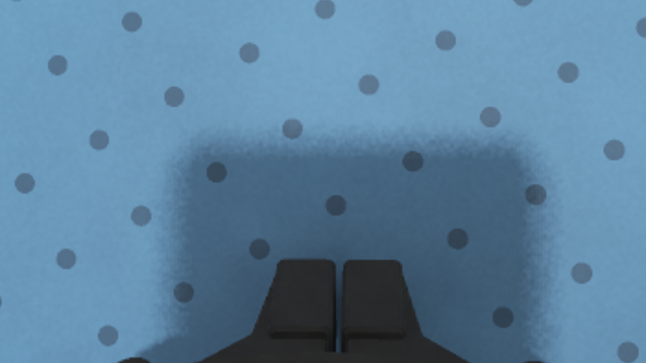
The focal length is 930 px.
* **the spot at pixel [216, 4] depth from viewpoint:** 0.128 m
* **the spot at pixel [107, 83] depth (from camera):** 0.130 m
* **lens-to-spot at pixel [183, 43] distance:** 0.129 m
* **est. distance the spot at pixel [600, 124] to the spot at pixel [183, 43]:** 0.058 m
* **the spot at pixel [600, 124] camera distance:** 0.124 m
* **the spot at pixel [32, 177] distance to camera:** 0.131 m
